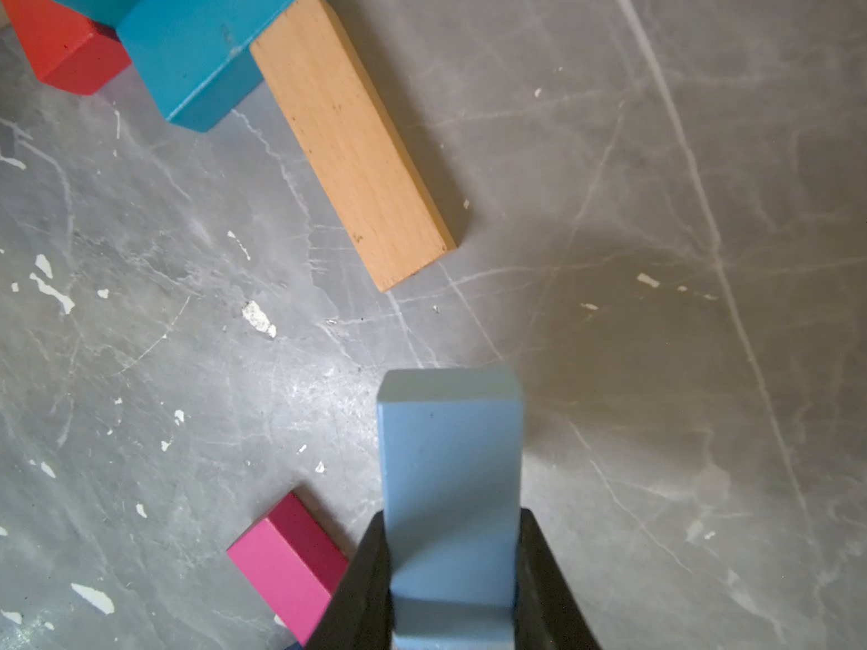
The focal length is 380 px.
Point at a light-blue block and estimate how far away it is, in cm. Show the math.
Position in the image: (450, 414)
Edge pixels: (384, 510), (519, 507)
Apparent span = sqrt((519 - 384)^2 + (510 - 507)^2) = 135 px
True span: about 2.9 cm
Depth = focal length * true span / apparent span = 380 * 2.9 / 135 = 8.2 cm
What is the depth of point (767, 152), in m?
0.100
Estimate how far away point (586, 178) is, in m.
0.110
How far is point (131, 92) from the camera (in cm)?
13.6
